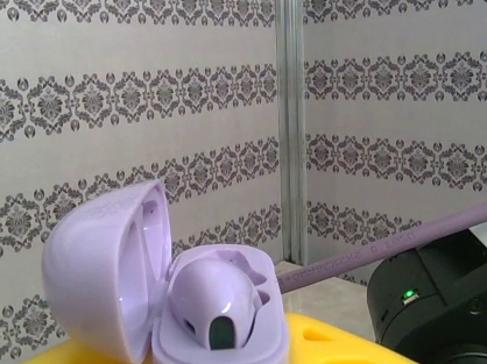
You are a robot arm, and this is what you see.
Q1. How far is the earbud at pixel 216,300 from me, looking through this camera?
A1. The estimated depth of the earbud at pixel 216,300 from the camera is 0.062 m.

Q2. More than 0.03 m wide: is that true of the earbud at pixel 216,300? Return a boolean.
A2. False

